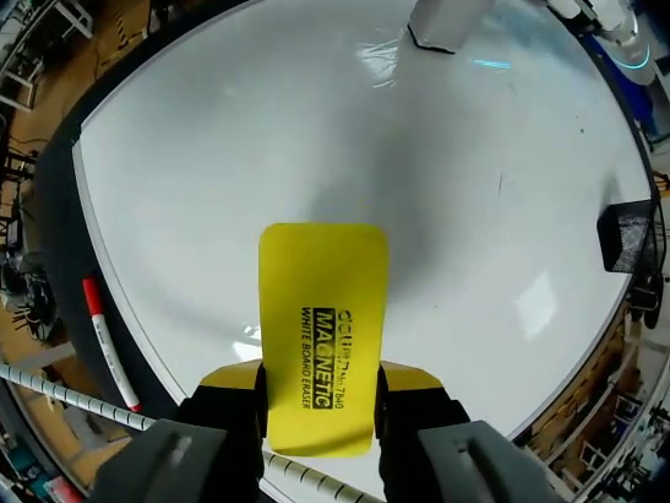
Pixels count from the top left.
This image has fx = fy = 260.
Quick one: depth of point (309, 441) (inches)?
Approximately 3.9 in.
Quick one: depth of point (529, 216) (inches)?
Approximately 7.4 in.
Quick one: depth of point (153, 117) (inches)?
Approximately 6.7 in.
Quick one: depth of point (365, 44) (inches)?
Approximately 7.1 in.
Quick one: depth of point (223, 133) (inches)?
Approximately 6.9 in.
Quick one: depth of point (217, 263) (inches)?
Approximately 6.9 in.
